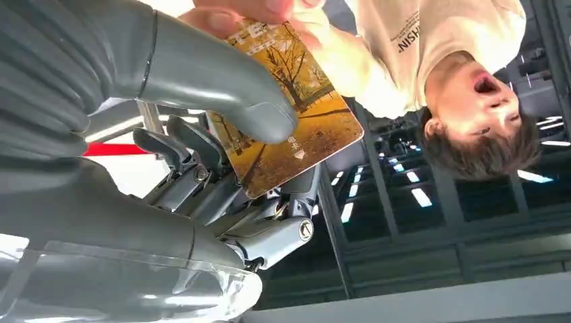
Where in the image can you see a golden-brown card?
(297, 134)

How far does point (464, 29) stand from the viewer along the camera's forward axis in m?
0.62
